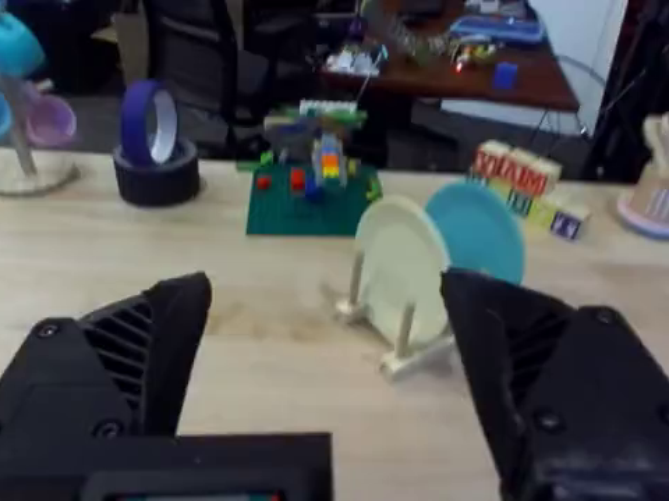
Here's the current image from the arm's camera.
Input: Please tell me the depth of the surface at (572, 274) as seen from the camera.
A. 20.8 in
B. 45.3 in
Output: A. 20.8 in
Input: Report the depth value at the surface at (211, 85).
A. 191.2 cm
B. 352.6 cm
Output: A. 191.2 cm
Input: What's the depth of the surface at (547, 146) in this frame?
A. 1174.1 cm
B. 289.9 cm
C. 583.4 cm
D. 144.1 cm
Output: B. 289.9 cm
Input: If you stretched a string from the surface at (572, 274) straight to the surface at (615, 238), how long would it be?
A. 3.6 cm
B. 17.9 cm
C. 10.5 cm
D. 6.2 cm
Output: C. 10.5 cm
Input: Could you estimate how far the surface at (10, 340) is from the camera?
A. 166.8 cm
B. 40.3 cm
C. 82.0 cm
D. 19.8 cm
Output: B. 40.3 cm
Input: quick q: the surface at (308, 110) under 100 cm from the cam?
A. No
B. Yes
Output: B. Yes
